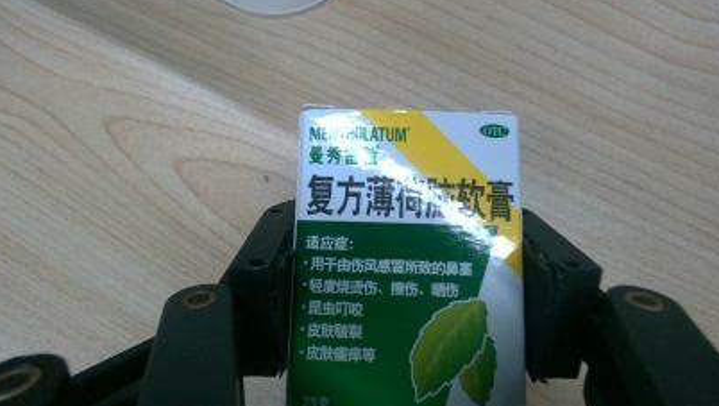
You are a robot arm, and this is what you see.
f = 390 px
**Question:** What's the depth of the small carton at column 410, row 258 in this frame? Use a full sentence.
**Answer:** The camera sees the small carton at column 410, row 258 at a depth of 0.078 m.

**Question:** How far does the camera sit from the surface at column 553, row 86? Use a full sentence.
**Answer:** The surface at column 553, row 86 appears at a camera distance of 0.129 m.

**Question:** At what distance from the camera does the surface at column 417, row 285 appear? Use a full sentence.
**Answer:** The distance from the camera to the surface at column 417, row 285 comes out to 0.077 m.

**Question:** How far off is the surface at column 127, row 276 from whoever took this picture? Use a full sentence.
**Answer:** The surface at column 127, row 276 lies at roughly 0.122 m from the camera.

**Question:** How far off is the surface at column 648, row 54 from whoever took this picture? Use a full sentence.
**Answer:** Seen from the camera, the surface at column 648, row 54 lies at a depth of 0.131 m.

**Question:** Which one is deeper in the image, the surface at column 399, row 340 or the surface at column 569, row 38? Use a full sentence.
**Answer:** Of the two, the surface at column 569, row 38 and the surface at column 399, row 340, the farther is the surface at column 569, row 38.

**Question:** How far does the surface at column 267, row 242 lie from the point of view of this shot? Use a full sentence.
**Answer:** Along the camera's viewing axis, the surface at column 267, row 242 is 0.077 m out.

